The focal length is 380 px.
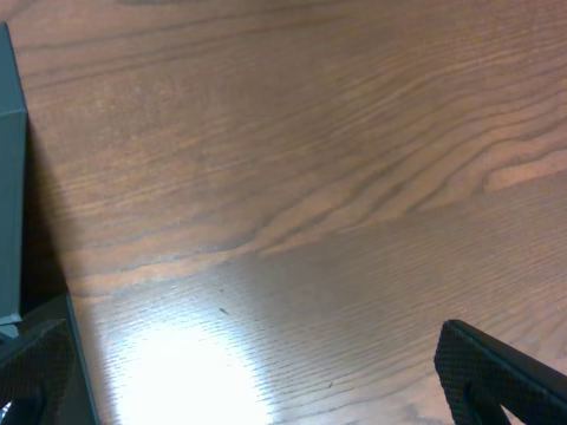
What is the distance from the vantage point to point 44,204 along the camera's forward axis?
0.326 metres

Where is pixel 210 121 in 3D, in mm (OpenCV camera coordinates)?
(-66, -83, 341)

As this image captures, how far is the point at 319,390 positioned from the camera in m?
0.369

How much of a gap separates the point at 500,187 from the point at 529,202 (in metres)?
0.034

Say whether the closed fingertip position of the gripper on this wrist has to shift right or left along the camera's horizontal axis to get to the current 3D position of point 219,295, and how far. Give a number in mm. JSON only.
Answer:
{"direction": "left", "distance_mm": 52}

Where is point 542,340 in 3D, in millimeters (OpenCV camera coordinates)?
(254, 126, 396)

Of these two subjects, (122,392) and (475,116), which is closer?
(122,392)

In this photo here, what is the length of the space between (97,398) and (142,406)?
4.2 centimetres

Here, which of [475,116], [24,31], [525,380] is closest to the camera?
[525,380]

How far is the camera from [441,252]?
0.377 meters

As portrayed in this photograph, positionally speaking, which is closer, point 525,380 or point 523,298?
point 525,380

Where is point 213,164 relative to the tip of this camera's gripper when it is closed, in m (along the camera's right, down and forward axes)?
(-0.056, -0.078, 0.249)

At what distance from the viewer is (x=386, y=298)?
14.67 inches

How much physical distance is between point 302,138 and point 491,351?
289 millimetres

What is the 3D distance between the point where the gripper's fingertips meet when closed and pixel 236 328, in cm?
27.4

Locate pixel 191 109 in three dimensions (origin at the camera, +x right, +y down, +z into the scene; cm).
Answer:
(-8.2, -9.3, 33.8)

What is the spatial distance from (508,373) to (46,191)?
0.360 metres

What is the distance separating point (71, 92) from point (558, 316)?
1.663 ft

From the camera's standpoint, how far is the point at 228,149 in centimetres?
34.5

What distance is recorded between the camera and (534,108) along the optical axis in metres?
0.380

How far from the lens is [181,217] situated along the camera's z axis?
34.3cm

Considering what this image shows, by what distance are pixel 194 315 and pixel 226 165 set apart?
5.57 inches

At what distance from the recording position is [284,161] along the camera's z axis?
0.352 meters

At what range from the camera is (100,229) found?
334 mm

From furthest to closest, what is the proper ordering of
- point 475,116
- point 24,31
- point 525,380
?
point 475,116 → point 24,31 → point 525,380

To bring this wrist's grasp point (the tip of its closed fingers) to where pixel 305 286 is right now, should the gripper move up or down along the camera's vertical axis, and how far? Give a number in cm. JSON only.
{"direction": "down", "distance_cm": 3.4}

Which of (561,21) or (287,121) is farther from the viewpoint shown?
(561,21)
